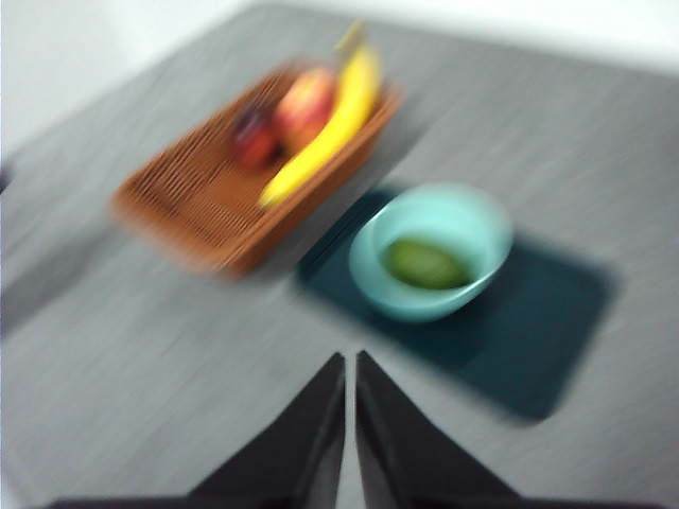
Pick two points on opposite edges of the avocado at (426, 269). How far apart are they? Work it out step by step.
Physical span ≈ 3.9 cm
Opposite edges: (420, 288), (434, 245)
Span in pixels = √((434 − 420)² + (288 − 245)²) = 45 px
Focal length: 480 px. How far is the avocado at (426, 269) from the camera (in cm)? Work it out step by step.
Distance = focal length × physical span ÷ span in pixels = 480 × 3.9 ÷ 45 = 41.6 cm
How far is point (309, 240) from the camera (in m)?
0.512
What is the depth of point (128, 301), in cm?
49.0
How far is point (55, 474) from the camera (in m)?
0.380
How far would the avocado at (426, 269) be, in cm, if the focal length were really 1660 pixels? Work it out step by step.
Distance = focal length × physical span ÷ span in pixels = 1660 × 3.9 ÷ 45 = 143.9 cm
